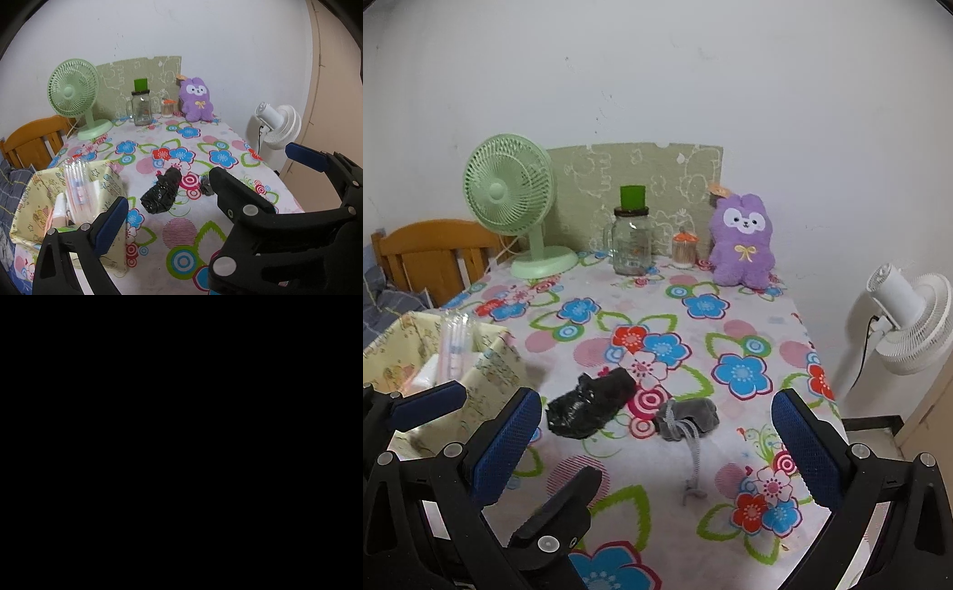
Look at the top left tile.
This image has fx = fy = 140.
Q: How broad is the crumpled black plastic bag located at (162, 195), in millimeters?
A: 47 mm.
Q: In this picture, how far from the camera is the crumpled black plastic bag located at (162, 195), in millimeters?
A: 235 mm.
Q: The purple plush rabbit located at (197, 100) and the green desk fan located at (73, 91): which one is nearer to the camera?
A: The green desk fan.
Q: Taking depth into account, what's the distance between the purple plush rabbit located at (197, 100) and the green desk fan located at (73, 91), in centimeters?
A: 47.6 cm.
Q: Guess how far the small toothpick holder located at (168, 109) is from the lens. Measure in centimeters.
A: 58.1 cm.
